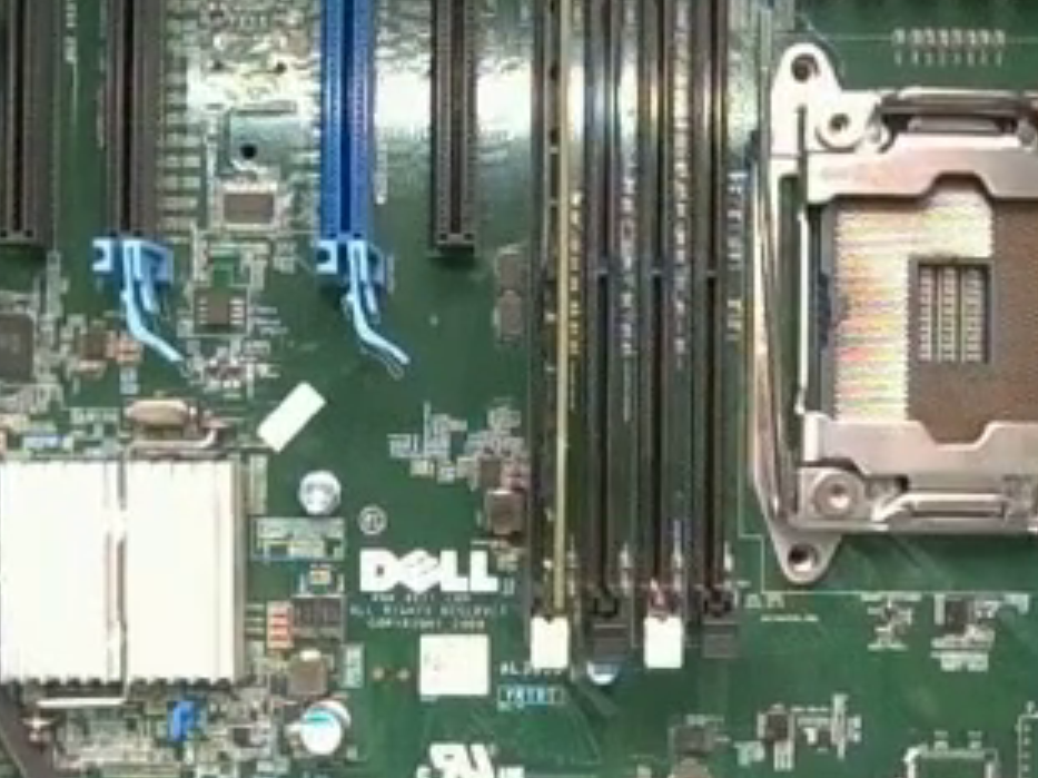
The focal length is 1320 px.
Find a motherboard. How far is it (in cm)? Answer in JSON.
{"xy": [622, 345], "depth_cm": 25.2}
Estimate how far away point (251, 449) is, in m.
0.25
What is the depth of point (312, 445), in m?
0.25
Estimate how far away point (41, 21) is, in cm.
25.0
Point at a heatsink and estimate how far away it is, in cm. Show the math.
Location: (118, 552)
Endpoints: (120, 459), (120, 682)
Span in pixels = 682 - 459 = 223 px
Real span ~ 4.2 cm
Depth = focal length * real span / span in pixels = 1320 * 4.2 / 223 = 24.9 cm
